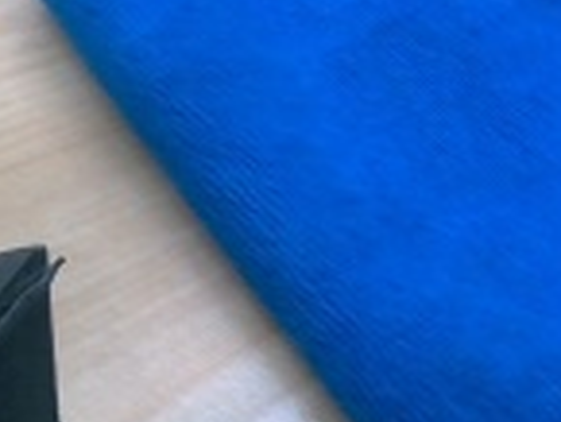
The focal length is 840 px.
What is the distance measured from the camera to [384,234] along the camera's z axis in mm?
147

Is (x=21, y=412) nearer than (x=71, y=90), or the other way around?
(x=21, y=412)

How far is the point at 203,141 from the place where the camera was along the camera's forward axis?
0.486 feet

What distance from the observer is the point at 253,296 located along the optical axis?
0.145m

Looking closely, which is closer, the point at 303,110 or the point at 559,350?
the point at 559,350

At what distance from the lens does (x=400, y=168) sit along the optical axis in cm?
15.7

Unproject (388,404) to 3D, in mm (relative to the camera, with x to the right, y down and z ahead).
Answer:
(17, 30, 129)

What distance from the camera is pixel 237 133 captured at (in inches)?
5.93

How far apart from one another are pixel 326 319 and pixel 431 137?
47 mm

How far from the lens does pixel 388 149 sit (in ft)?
0.521

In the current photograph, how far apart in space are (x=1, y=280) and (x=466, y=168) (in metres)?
0.098

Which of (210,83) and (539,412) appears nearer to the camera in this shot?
(539,412)

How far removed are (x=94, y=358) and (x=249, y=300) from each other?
0.092ft

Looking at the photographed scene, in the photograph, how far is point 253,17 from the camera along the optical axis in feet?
0.557

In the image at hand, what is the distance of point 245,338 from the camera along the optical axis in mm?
140

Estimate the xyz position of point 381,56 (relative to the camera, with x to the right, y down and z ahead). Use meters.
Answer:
(0.020, -0.031, 0.173)

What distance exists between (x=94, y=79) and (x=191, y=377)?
0.226 ft
